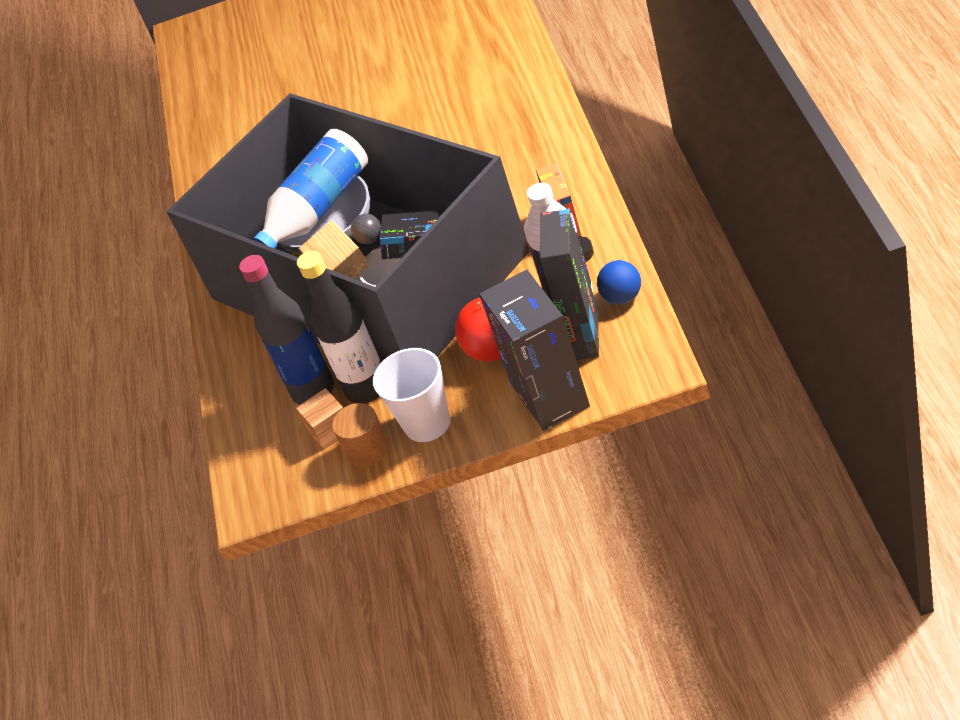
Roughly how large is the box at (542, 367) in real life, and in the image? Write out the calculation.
Real span ~ 18.8 cm
Opposite edges: (511, 278), (561, 421)
Span in pixels = sqrt((561 - 511)**2 + (421 - 278)**2) = 151 px
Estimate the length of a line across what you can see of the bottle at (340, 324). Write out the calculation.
Real span ~ 5.9 cm
Opposite edges: (317, 336), (360, 316)
Span in pixels = sqrt((360 - 317)**2 + (336 - 316)**2) = 47 px
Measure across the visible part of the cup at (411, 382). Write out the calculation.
Real span ~ 11.6 cm
Opposite edges: (392, 354), (445, 431)
Span in pixels = sqrt((445 - 392)**2 + (431 - 354)**2) = 93 px
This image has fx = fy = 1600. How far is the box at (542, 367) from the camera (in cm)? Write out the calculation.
Depth = focal length * real span / span in pixels = 1600 * 18.8 / 151 = 199.2 cm
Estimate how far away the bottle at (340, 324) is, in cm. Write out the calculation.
Depth = focal length * real span / span in pixels = 1600 * 5.9 / 47 = 200.9 cm
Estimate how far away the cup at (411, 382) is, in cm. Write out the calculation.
Depth = focal length * real span / span in pixels = 1600 * 11.6 / 93 = 199.6 cm
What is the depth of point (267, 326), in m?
1.966
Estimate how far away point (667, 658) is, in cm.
241.9
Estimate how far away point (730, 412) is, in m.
2.710
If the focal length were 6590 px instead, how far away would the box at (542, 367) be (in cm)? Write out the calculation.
Depth = focal length * real span / span in pixels = 6590 * 18.8 / 151 = 820.5 cm
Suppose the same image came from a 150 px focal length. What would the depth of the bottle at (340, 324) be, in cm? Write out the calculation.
Depth = focal length * real span / span in pixels = 150 * 5.9 / 47 = 18.8 cm
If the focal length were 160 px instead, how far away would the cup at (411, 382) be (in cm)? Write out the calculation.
Depth = focal length * real span / span in pixels = 160 * 11.6 / 93 = 20.0 cm
